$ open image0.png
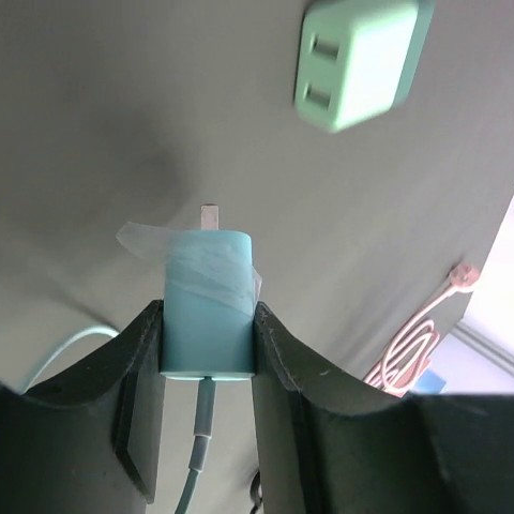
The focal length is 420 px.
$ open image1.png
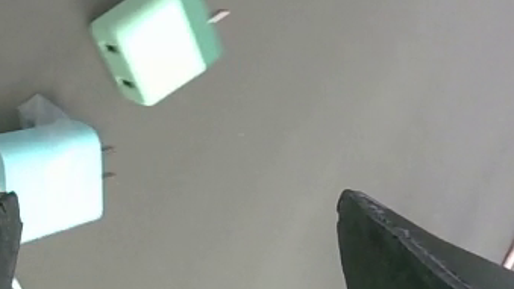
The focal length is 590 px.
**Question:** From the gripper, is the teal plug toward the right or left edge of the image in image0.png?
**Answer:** right

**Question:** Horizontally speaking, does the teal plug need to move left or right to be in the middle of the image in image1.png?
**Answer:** right

